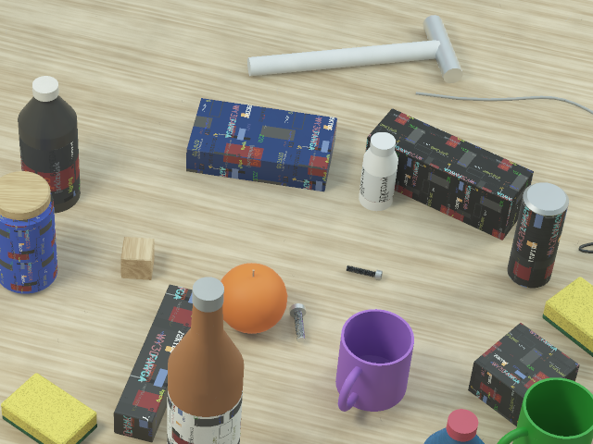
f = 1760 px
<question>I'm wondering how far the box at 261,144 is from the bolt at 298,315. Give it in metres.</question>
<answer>approx. 0.26 m</answer>
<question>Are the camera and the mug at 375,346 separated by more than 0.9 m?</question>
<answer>yes</answer>
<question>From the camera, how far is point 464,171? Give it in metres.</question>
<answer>approx. 2.13 m</answer>
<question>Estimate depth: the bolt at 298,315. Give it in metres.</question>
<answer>approx. 2.03 m</answer>
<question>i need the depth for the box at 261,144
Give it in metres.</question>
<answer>approx. 2.19 m</answer>
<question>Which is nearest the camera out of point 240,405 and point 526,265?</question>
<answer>point 240,405</answer>
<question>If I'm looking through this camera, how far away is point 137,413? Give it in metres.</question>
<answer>approx. 1.90 m</answer>
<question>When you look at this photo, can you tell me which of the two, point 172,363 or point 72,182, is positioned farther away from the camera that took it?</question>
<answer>point 72,182</answer>
